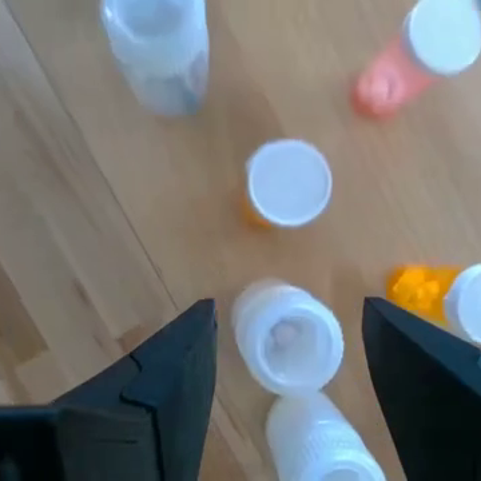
The orange bottle at (286,186) is approximately 2.6 centimeters in width.
In this image, the depth of the pink bottle at (422,54) is roughly 14.6 centimeters.
In camera coordinates, the orange bottle at (286,186) has a depth of 13.0 centimeters.
